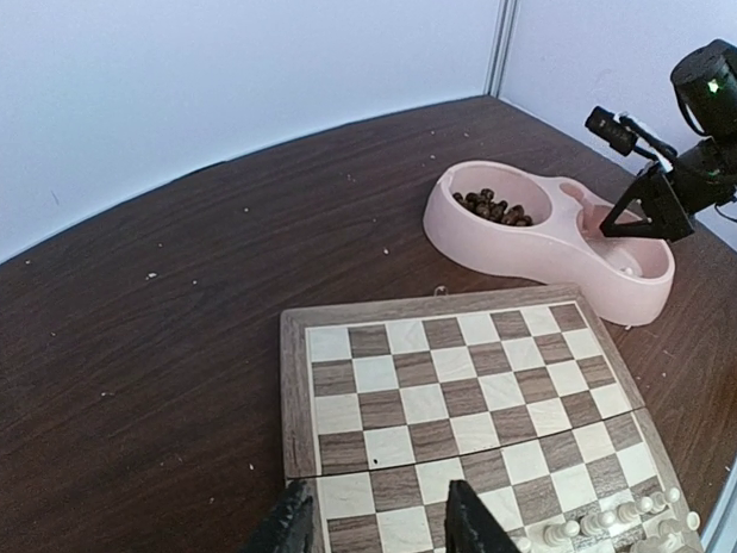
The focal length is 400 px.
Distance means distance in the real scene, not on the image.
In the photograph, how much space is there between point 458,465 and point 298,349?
14.7 cm

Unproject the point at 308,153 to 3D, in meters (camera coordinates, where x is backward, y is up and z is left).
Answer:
(-0.567, 0.181, 0.088)

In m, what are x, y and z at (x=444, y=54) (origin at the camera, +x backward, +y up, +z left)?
(-0.705, 0.442, -0.149)

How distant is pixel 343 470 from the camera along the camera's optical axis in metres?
0.238

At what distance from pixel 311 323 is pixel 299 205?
0.657ft

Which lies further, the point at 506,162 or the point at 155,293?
the point at 506,162

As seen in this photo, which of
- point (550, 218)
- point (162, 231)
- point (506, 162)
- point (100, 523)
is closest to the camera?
point (100, 523)

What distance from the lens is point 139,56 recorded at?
40.5 centimetres

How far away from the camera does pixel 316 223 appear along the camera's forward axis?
45.1 cm

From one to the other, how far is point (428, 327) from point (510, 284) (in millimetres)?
127

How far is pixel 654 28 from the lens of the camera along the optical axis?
48.7 centimetres

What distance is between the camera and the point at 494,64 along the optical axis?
0.791 m

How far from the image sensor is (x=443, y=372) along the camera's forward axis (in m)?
0.293

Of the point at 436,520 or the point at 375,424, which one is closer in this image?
the point at 436,520

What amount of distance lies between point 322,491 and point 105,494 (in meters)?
0.173

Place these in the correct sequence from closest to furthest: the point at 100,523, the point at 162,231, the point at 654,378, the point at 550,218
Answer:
the point at 100,523
the point at 654,378
the point at 550,218
the point at 162,231

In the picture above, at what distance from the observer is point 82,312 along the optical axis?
1.135 feet

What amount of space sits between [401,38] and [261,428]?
654 mm

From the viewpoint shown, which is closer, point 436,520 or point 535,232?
point 436,520

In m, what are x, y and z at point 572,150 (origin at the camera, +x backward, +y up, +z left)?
(-0.639, 0.230, -0.367)

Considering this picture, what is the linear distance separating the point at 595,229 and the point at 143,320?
517 millimetres

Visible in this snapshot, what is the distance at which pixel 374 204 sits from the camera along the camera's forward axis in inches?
18.91

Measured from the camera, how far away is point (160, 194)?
490mm
